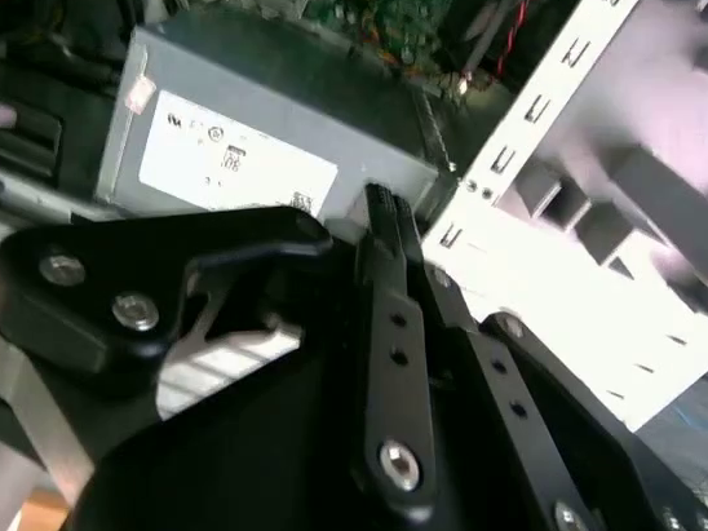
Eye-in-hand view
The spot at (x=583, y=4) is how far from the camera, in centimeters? 16.5 centimeters.
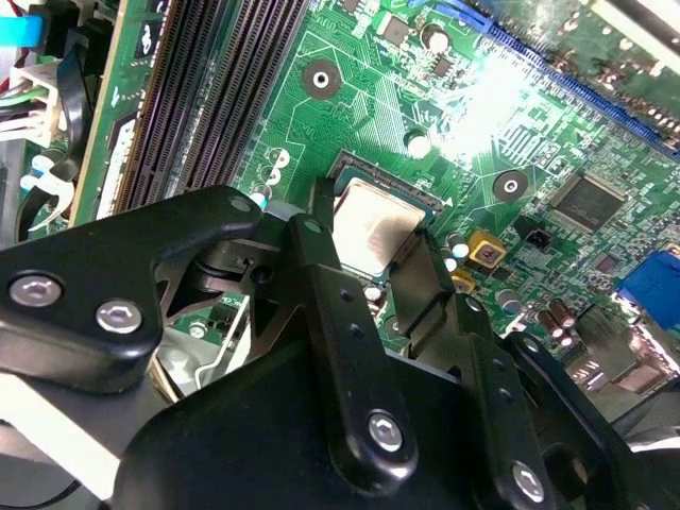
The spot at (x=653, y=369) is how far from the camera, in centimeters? 14.8 centimeters.
